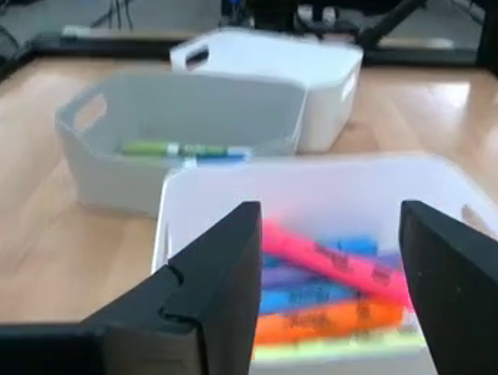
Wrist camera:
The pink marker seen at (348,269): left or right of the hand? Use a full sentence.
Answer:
Compared with the jaws, the pink marker seen at (348,269) is off to the right.
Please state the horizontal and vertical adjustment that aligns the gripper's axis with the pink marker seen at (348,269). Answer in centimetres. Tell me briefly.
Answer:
The gripper should go 3.0 centimetres right and 12.5 centimetres down.
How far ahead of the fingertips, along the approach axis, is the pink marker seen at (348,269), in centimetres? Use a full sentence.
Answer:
The fingertips would come level with the pink marker seen at (348,269) after a forward move of 15.4 centimetres.
